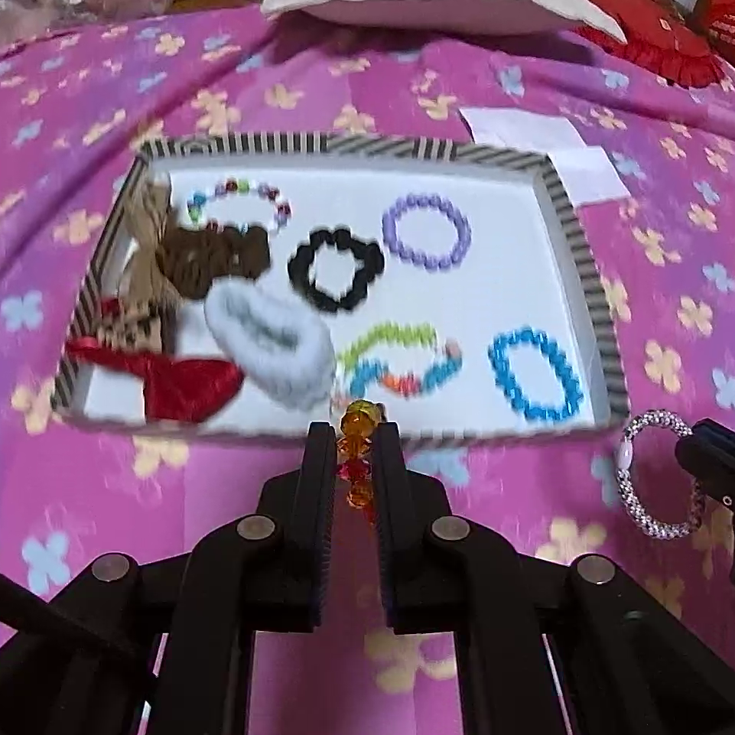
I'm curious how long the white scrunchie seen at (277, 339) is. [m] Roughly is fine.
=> 0.09
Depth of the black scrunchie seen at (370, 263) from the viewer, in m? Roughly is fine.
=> 0.31
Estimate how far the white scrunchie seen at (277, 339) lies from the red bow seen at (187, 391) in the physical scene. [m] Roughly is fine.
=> 0.06
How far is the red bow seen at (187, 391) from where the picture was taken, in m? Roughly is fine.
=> 0.25
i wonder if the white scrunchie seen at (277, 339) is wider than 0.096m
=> No
